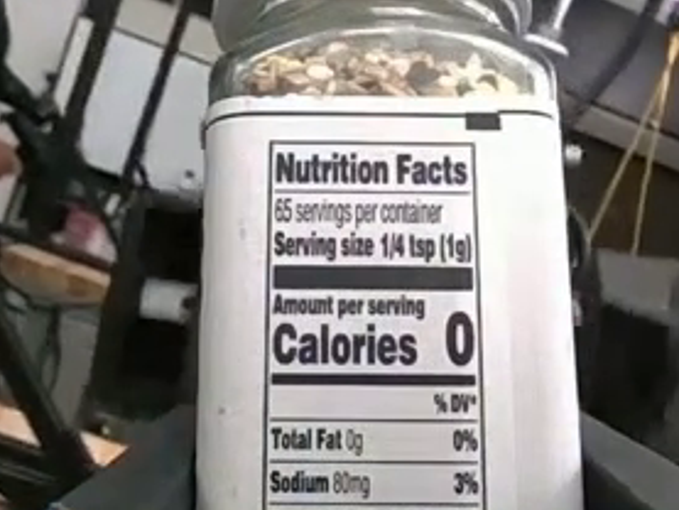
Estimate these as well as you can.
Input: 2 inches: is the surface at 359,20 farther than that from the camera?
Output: yes
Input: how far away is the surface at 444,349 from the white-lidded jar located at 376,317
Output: ~0.3 inches
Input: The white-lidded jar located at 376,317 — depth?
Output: ~3.4 inches
